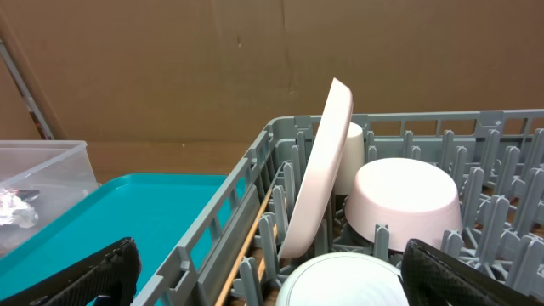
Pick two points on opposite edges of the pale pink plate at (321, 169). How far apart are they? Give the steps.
Physical size ~ 2.3 cm
Edges: (307, 167), (335, 176)
Size in pixels = sqrt((335 - 307)**2 + (176 - 167)**2) = 29 px
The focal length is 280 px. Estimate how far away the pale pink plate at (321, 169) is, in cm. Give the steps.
Depth = focal length * physical size / size in pixels = 280 * 2.3 / 29 = 22.2 cm
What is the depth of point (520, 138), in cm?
39.2
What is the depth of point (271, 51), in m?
0.565
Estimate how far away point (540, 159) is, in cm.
37.8
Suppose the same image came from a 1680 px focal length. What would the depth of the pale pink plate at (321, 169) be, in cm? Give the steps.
Depth = focal length * physical size / size in pixels = 1680 * 2.3 / 29 = 133.2 cm
